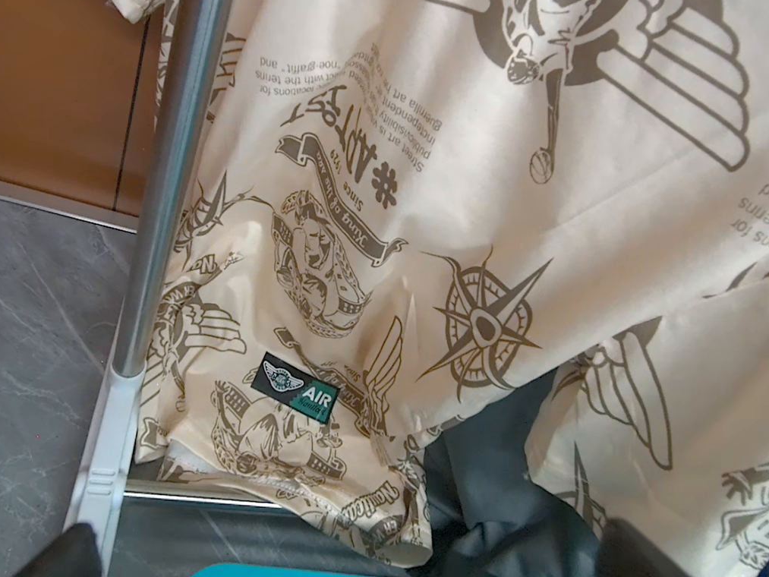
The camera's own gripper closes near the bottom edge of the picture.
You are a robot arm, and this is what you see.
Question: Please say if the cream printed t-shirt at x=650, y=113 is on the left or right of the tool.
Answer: right

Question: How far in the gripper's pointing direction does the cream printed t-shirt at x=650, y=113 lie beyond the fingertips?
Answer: 14.7 centimeters

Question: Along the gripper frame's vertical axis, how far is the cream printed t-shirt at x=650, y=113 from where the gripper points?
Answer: up by 4.4 centimeters

